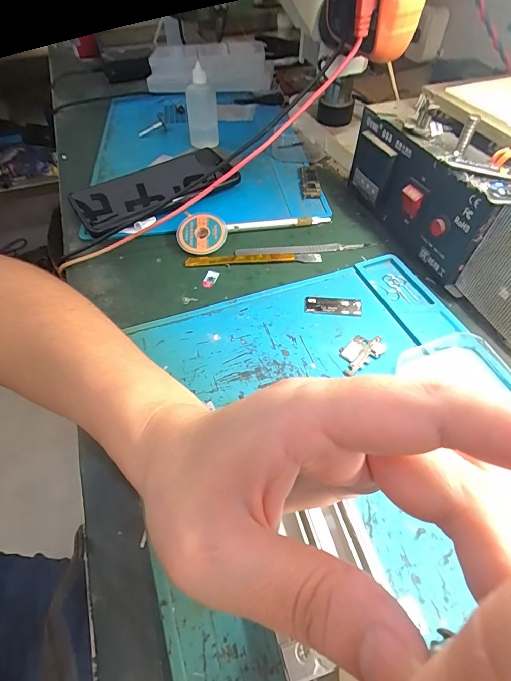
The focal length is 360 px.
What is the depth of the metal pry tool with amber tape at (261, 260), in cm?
31.9
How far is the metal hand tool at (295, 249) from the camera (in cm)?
32.6
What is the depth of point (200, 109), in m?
0.39
